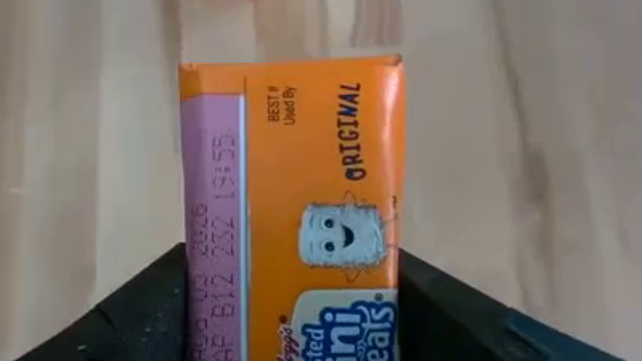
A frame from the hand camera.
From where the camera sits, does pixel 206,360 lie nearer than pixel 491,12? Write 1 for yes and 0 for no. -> 1
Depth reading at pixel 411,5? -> 32.0 cm
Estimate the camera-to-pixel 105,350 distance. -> 6.0 cm
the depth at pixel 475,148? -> 30.0 cm
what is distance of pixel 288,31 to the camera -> 31.0 cm
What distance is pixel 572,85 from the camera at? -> 31.5 cm
